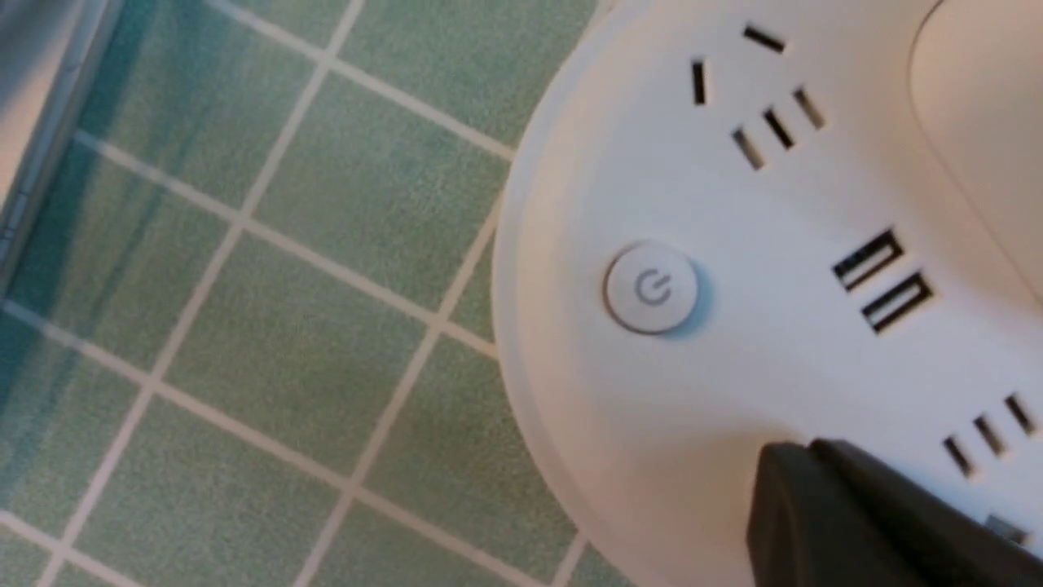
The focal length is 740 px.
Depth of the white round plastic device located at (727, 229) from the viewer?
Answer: Roughly 0.125m
